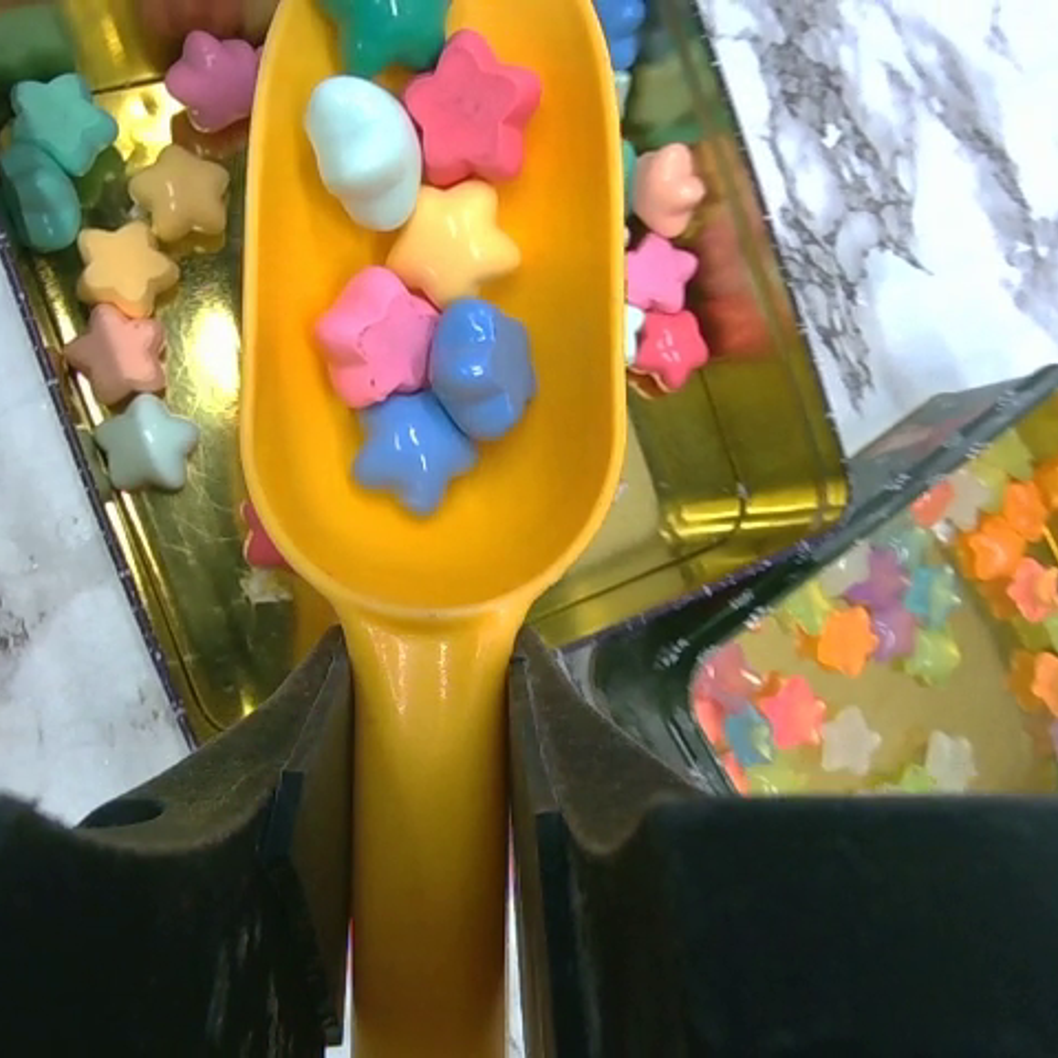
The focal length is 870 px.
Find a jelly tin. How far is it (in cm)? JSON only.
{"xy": [737, 472], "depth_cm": 26.1}
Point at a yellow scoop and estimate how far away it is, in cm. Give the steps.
Location: (433, 594)
Endpoints: (267, 529), (596, 529)
Span in pixels = 596 - 267 = 329 px
Real span: about 4.8 cm
Distance = focal length * real span / span in pixels = 870 * 4.8 / 329 = 12.7 cm
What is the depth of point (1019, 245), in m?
0.308
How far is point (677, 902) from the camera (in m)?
0.035
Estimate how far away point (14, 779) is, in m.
0.211
